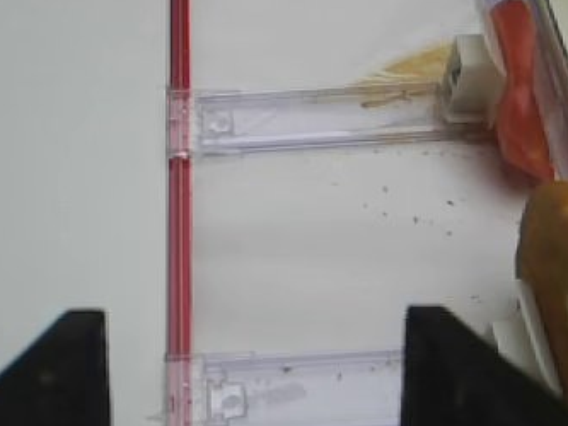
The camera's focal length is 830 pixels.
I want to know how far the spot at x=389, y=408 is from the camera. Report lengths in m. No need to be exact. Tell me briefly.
The distance from the camera to the spot at x=389, y=408 is 0.34 metres.
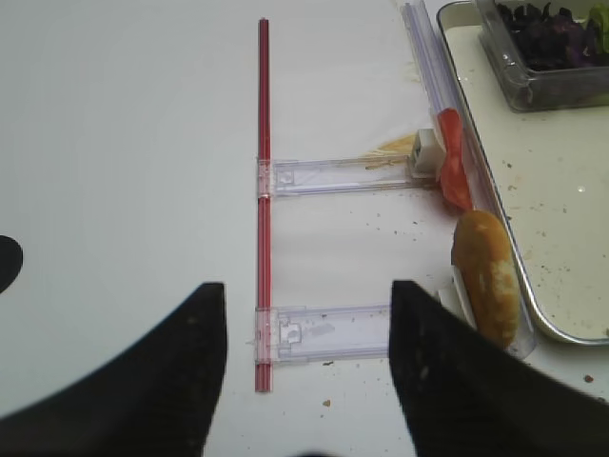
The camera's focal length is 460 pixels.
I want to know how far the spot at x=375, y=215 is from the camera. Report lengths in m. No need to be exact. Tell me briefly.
The distance from the camera to the spot at x=375, y=215 is 0.38 metres.
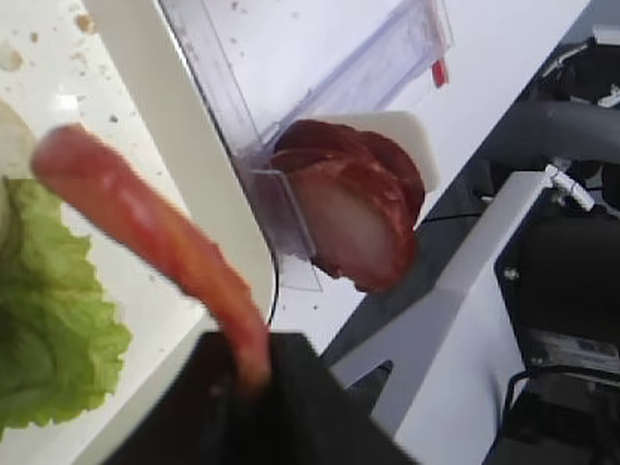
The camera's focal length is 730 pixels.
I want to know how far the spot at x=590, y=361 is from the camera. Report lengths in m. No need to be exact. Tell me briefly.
The distance from the camera to the spot at x=590, y=361 is 0.43 metres.
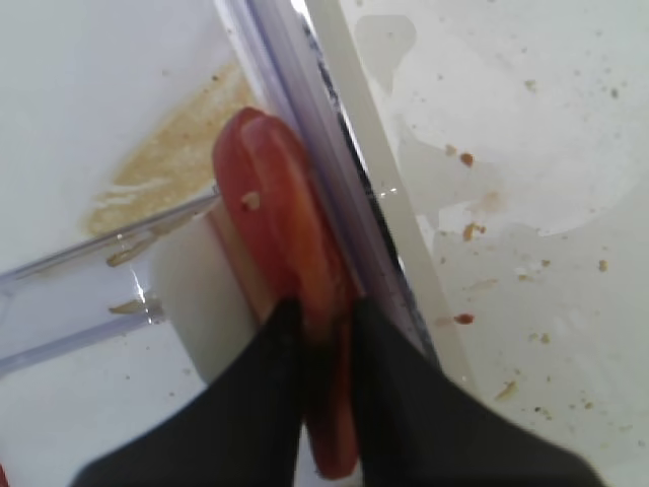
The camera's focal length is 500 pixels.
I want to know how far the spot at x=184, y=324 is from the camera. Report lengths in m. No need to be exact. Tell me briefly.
The distance from the camera to the spot at x=184, y=324 is 0.11 metres.
